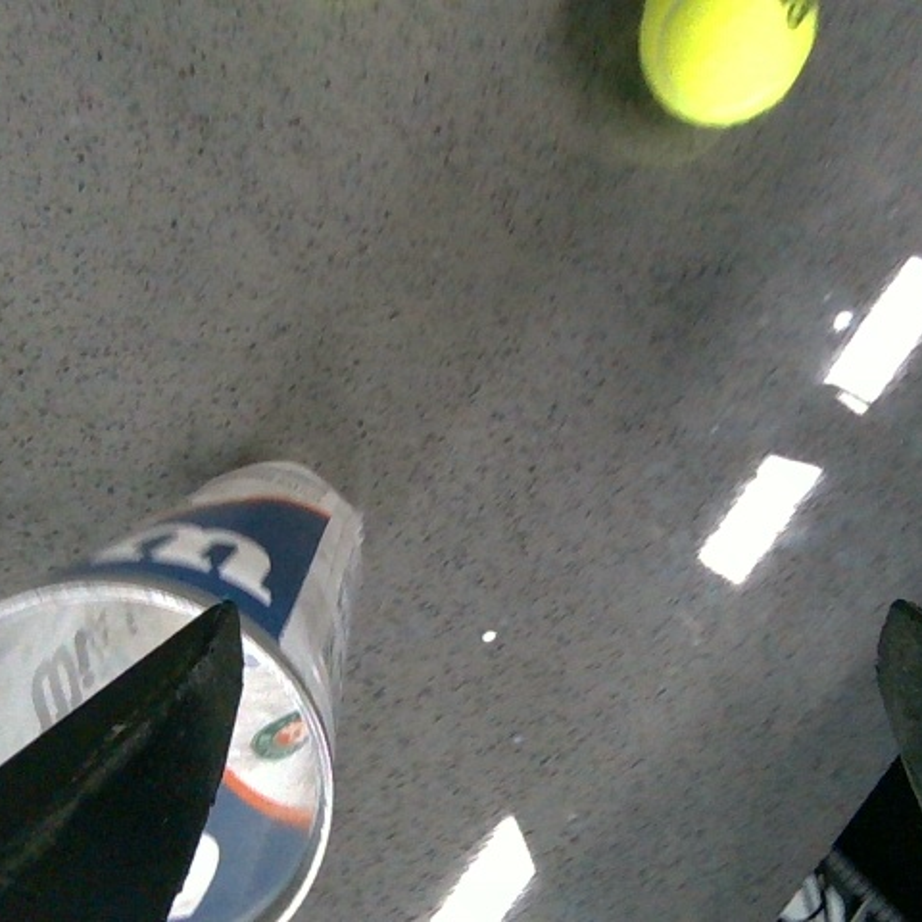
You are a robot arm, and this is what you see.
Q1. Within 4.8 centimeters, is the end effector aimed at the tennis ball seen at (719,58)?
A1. Nope

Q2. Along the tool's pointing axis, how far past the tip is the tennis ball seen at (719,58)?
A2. 23.1 centimeters

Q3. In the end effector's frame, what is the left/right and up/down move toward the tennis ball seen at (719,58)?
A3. Right 7.5 centimeters; up 6.2 centimeters

